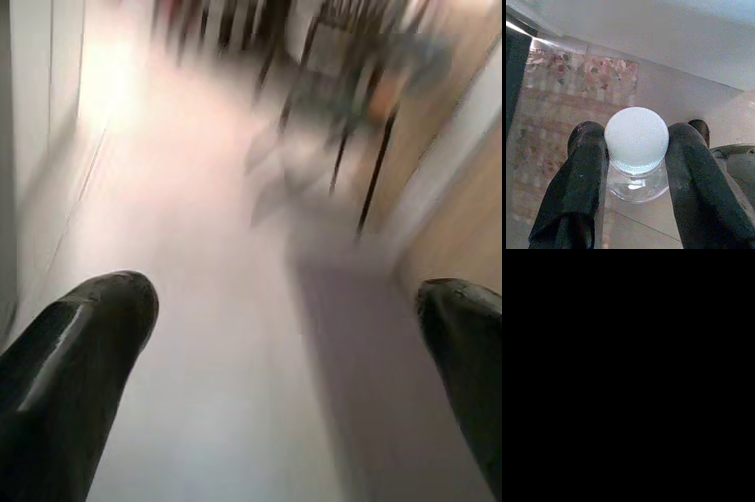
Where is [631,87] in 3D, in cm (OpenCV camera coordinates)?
(0.2, -11.3, 64.4)

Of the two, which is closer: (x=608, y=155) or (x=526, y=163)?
(x=608, y=155)

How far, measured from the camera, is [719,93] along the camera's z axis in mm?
599

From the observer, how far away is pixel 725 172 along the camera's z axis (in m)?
0.07

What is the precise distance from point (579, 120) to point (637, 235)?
42.2 cm

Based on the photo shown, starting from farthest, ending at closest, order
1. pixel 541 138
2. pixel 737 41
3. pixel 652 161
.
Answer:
pixel 541 138
pixel 737 41
pixel 652 161

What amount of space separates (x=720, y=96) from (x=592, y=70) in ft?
1.28

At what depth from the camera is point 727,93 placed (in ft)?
1.95

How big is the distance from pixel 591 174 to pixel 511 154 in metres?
0.80

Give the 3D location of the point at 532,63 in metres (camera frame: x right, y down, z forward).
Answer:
(-0.330, -0.206, 0.691)

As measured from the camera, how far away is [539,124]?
2.322 feet

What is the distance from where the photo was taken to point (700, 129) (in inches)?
23.59

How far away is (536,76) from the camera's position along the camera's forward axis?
693 mm

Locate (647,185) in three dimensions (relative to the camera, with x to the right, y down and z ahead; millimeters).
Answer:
(9, 31, 108)

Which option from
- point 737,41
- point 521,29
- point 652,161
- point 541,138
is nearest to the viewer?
point 652,161

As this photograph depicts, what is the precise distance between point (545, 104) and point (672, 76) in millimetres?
423

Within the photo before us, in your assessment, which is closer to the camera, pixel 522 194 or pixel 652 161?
pixel 652 161

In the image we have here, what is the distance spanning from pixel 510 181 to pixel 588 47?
0.55 metres

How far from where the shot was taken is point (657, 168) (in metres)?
0.09

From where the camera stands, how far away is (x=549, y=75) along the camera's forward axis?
0.69m

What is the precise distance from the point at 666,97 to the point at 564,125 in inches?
13.58

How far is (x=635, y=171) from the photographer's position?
0.290 ft
